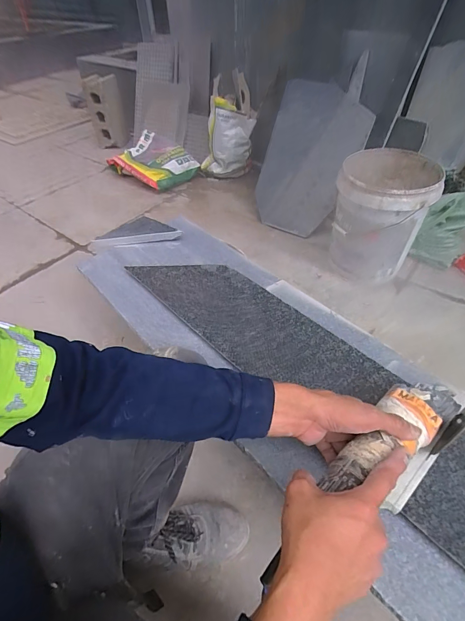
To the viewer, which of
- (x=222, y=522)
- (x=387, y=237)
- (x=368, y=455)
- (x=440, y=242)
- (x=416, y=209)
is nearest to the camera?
(x=368, y=455)

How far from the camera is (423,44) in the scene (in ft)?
3.869

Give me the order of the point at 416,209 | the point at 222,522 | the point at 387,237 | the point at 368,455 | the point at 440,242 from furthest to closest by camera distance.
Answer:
1. the point at 440,242
2. the point at 387,237
3. the point at 416,209
4. the point at 222,522
5. the point at 368,455

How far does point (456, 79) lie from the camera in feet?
4.322

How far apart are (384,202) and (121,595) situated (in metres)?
1.107

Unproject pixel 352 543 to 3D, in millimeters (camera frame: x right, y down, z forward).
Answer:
(105, 203, 285)

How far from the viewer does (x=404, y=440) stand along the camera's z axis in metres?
0.376

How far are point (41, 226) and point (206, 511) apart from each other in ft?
5.290

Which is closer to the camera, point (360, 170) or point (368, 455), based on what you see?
point (368, 455)

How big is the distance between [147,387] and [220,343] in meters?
0.279

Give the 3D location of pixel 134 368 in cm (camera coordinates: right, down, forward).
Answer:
(-9.8, 5.9, 32.7)

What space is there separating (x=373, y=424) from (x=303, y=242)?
3.883 feet

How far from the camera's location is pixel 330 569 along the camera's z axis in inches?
10.45

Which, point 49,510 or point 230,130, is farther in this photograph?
point 230,130

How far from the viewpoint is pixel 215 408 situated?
1.162 feet

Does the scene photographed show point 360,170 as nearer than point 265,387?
No

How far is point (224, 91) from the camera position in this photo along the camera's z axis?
1.821 meters

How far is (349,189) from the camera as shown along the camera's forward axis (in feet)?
3.523

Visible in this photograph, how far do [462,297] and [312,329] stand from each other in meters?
0.888

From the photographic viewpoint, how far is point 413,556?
38.6 cm

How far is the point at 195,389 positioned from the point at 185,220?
716 millimetres

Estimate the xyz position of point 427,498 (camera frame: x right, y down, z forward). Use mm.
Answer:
(246, 236, 410)

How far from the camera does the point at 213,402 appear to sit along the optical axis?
354 mm
